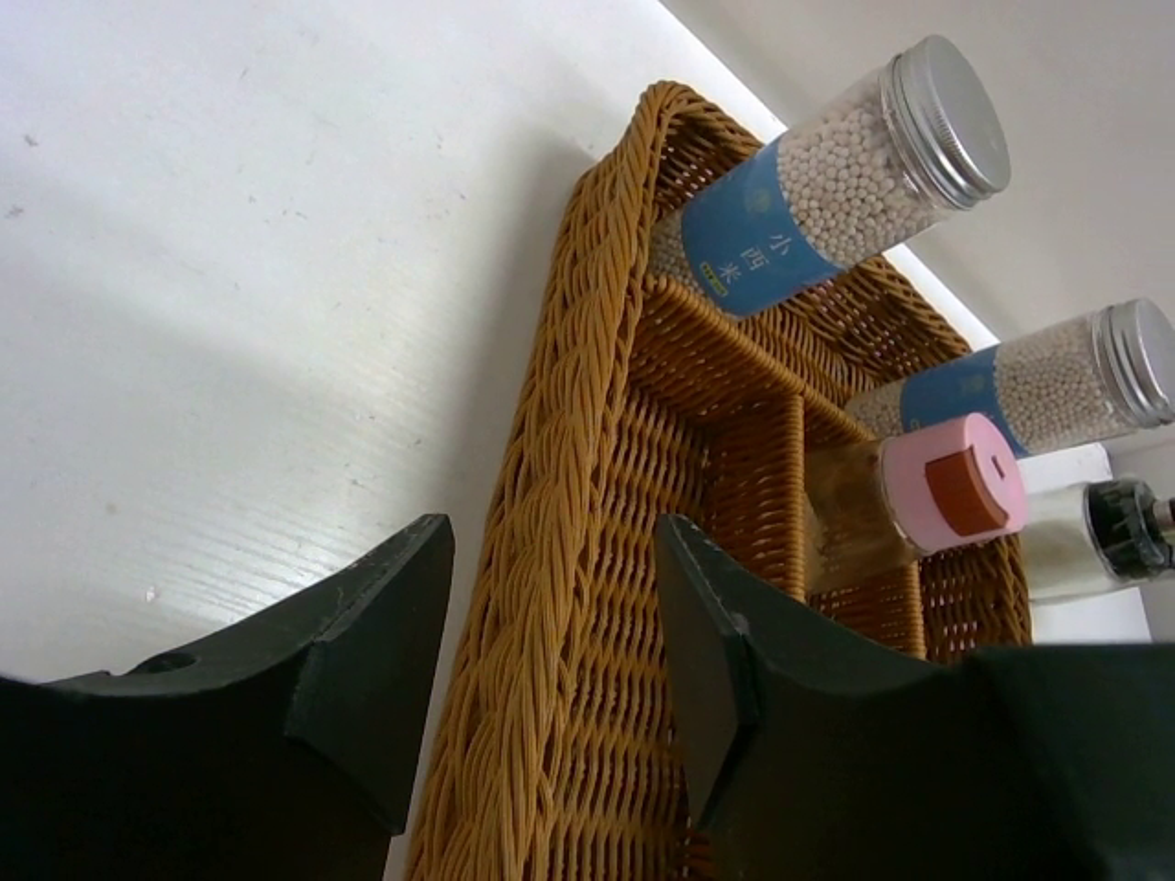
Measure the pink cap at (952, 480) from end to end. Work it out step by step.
Physical size ~ 4.5 cm
Opposite edges: (936, 424), (970, 542)
Size in the image = sqrt((970 - 936)**2 + (542 - 424)**2) = 123 px
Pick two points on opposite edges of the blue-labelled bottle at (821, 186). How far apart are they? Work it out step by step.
Physical size ~ 5.5 cm
Opposite edges: (788, 131), (864, 257)
Size in the image = sqrt((864 - 788)**2 + (257 - 131)**2) = 147 px
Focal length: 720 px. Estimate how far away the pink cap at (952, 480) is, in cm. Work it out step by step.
Distance = focal length * physical size / size in the image = 720 * 4.5 / 123 = 26.3 cm
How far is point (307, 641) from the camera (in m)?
0.082
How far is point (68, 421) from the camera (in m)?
0.188
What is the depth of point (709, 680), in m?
0.087
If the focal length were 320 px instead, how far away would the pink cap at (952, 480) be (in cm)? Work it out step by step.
Distance = focal length * physical size / size in the image = 320 * 4.5 / 123 = 11.7 cm
